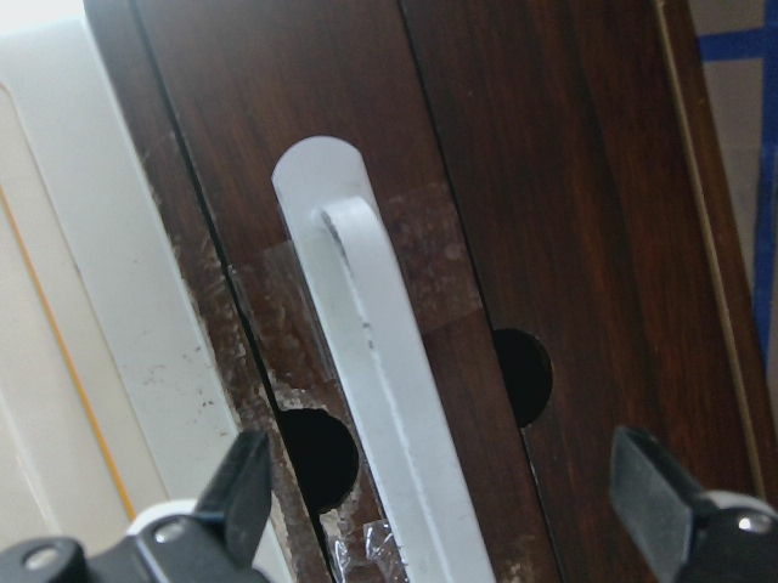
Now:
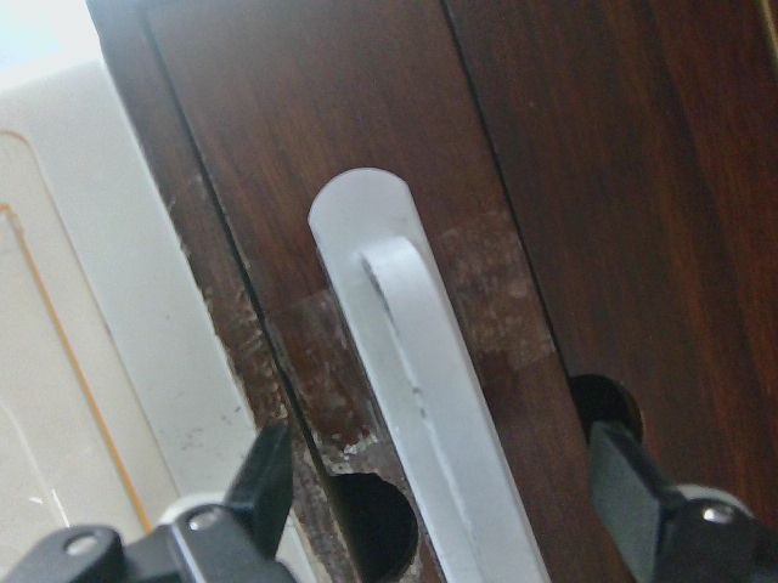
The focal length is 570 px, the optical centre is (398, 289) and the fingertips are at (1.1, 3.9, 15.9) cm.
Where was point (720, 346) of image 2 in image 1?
[618, 310]
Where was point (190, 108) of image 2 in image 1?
[166, 70]
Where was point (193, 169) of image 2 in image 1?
[167, 126]
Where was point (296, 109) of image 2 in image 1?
[263, 79]
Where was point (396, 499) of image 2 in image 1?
[340, 432]
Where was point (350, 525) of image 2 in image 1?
[298, 454]
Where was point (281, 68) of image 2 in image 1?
[251, 40]
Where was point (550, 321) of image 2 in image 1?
[479, 281]
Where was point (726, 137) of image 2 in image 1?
[629, 134]
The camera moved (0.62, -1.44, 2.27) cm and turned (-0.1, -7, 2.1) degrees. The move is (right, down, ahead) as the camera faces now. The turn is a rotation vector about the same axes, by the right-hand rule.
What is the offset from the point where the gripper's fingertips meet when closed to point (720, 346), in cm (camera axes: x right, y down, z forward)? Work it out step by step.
Same point in image 1: (618, 310)
Lens distortion: small
Corrected for the turn = (618, 310) rotated by (0.1, 7, -2.1) degrees = (703, 300)
Shift in y = 300 - 346 = -46 px
Pixels from centre = 300 - 289 = 11 px
Depth = (focal length · move down - pixels from centre · move ahead) / shift = (570 · (-1.44) - 11 · 2.27) / (-46) = (-820.8 - 24.97) / (-46) = -845.77 / (-46) = 18.4 cm
Right of the camera = (x - centre x) · depth / focal length = (720 - 398) · 18.4 / 570 = 10.4 cm
Down from the camera = (y - centre y) · depth / focal length = (346 - 289) · 18.4 / 570 = 1.8 cm
Offset = (right, down, depth) - fingertips = (10.4, 1.8, 18.4) - (1.1, 3.9, 15.9) = (9.3, -2.1, 2.5) cm
Would closing now pinch that exact spot? no
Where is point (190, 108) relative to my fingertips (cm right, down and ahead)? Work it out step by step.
Same point in image 1: (166, 70)
Lens distortion: small
Corrected for the turn = (166, 70) rotated by (0.1, 7, -2.1) degrees = (236, 85)
Shift in x = 236 - 190 = 46 px
Pixels from centre = 236 - 398 = -162 px
Depth = (focal length · move right - pixels from centre · move ahead) / shift = (570 · 0.62 - (-162) · 2.27) / 46 = (353.4 - (-367.74)) / 46 = 721.14 / 46 = 15.7 cm
Right of the camera = (x - centre x) · depth / focal length = (190 - 398) · 15.7 / 570 = -5.7 cm
Down from the camera = (y - centre y) · depth / focal length = (108 - 289) · 15.7 / 570 = -5.0 cm
Offset = (right, down, depth) - fingertips = (-5.7, -5.0, 15.7) - (1.1, 3.9, 15.9) = (-6.8, -8.9, -0.2) cm
Would closing now pinch that exact spot? no
